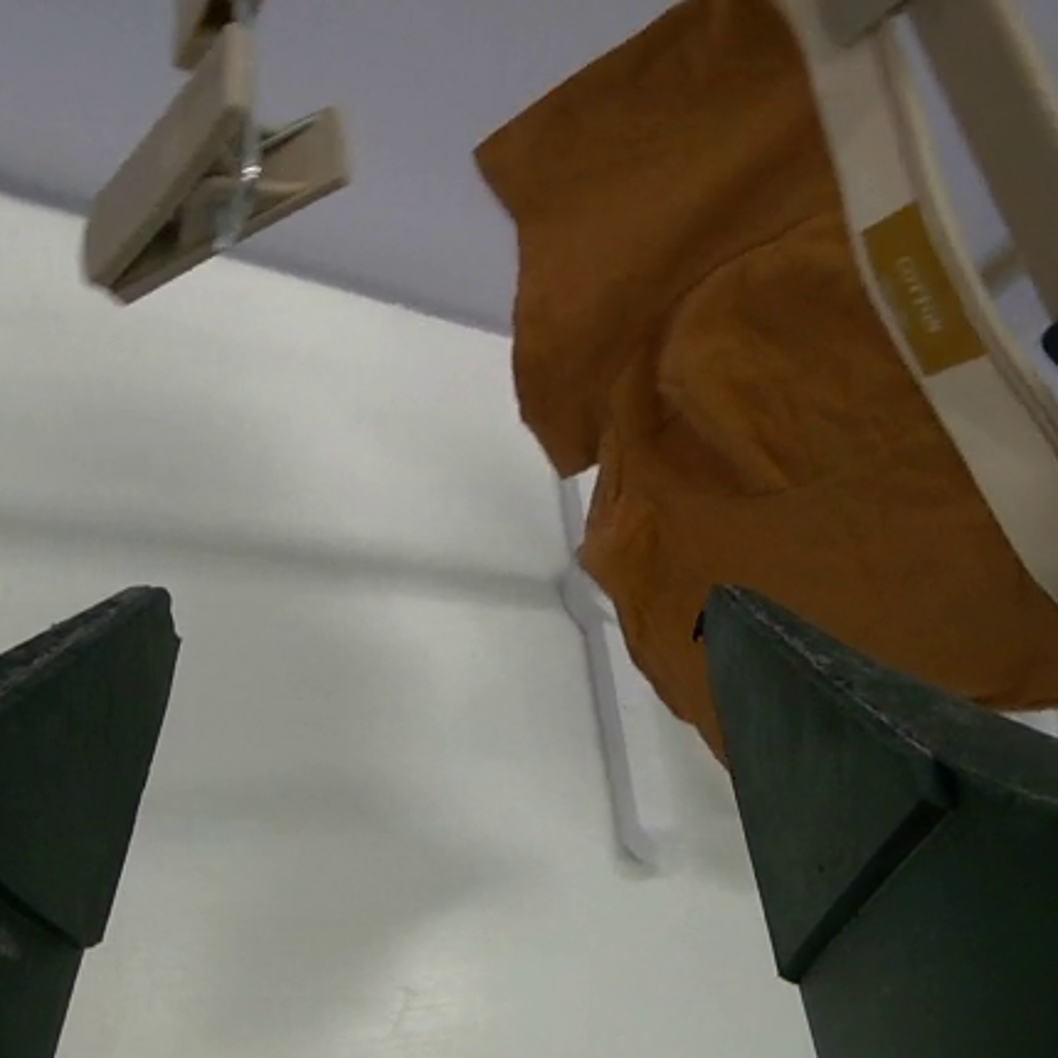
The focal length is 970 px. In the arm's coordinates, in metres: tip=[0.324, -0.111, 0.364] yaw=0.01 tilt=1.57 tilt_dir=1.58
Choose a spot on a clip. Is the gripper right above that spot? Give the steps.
Clip: at (213, 176)
Where the gripper would land: (27, 1011)
Offset right in the image: about -0.049 m, after correcting for the viewing angle (in raw pixels, the point is right of the landing spot)
Offset up in the image: about 0.072 m
Image right, in the arm's axes = (cos(yaw), sin(yaw)) = (cos(0.01), sin(0.01)) = (1.000, 0.010)
Image up, in the arm's axes = (-sin(yaw), cos(yaw)) = (-0.010, 1.000)
Move = offset right * image right + offset up * image up = -0.049 * (1.000, 0.010) + 0.072 * (-0.010, 1.000) = (-0.050, 0.072) m
Target = tip + move = (0.324, -0.111) + (-0.050, 0.072) = (0.274, -0.039) m
Length of the move = sqrt((-0.050)^2 + 0.072^2) = 0.088 m
Lined up (within 0.02 m)? 0.088 >= 0.02, so no
